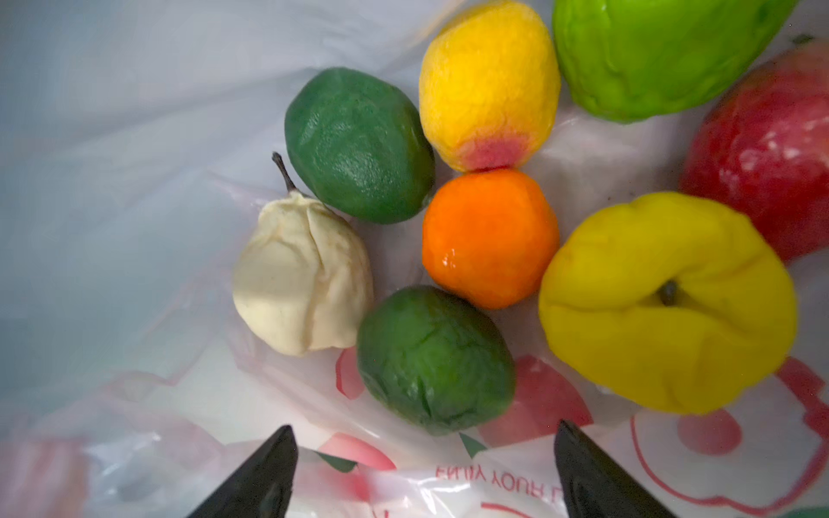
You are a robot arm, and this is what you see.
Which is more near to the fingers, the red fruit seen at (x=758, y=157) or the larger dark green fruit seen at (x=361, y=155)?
The larger dark green fruit
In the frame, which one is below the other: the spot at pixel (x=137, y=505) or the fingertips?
The spot at pixel (x=137, y=505)
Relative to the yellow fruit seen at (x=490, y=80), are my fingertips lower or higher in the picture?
Lower
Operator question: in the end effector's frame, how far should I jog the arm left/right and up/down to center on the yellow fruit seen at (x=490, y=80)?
Right 28 mm and up 98 mm
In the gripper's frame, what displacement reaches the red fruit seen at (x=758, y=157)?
Right 110 mm, up 76 mm and forward 37 mm
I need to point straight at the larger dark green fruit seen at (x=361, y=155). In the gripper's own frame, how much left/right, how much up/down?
Left 26 mm and up 71 mm
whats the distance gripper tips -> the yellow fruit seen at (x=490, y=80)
123 mm
